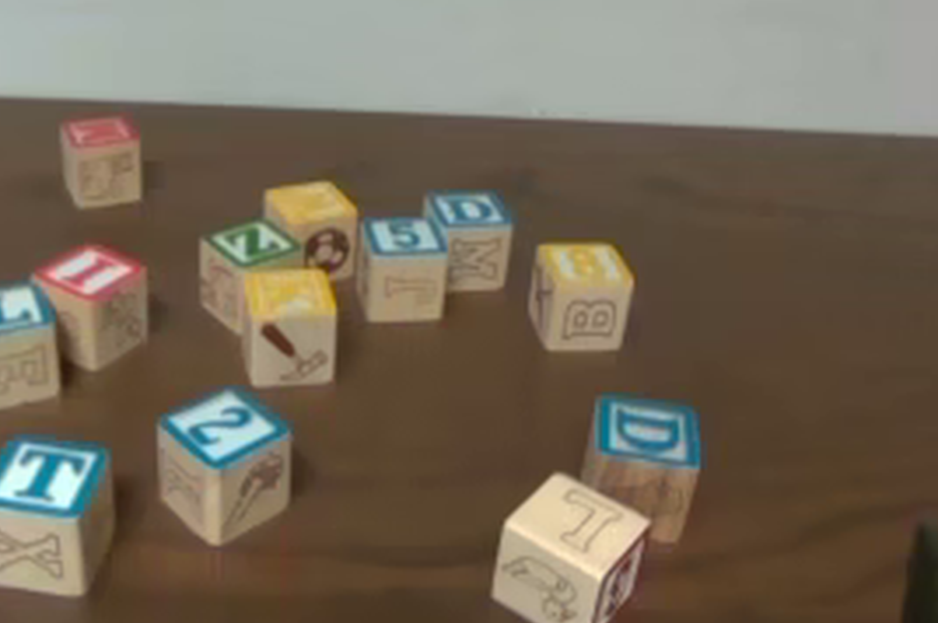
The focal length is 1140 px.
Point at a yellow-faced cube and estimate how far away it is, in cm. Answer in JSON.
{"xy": [582, 274], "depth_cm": 42.4}
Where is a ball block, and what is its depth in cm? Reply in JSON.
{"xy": [43, 495], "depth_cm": 30.8}
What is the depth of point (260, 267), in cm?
41.9
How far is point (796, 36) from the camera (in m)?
0.608
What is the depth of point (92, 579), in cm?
32.2
